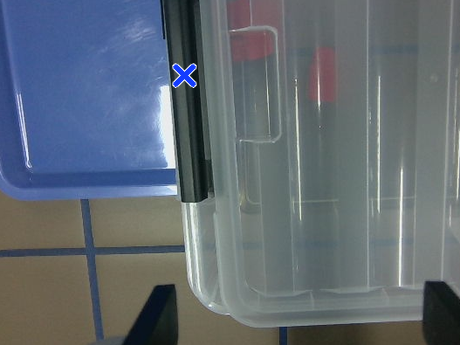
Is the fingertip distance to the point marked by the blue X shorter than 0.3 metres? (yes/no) yes
